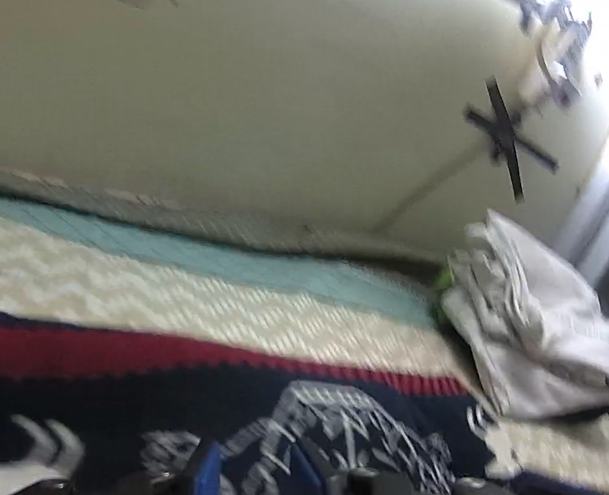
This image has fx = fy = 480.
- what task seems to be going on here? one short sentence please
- it looks like the gripper is working with fabric on a bed or mat, maybe to fold or tidy it.
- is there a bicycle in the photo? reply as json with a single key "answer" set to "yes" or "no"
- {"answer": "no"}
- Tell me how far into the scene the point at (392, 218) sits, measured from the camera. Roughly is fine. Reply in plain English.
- 622 millimeters or so.
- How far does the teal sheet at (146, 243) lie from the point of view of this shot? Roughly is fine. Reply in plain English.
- Looks like 410 millimeters.
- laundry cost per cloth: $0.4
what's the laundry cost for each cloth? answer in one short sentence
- it costs $0.4 per cloth.
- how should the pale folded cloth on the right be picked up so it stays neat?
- from underneath, keeping the folds together
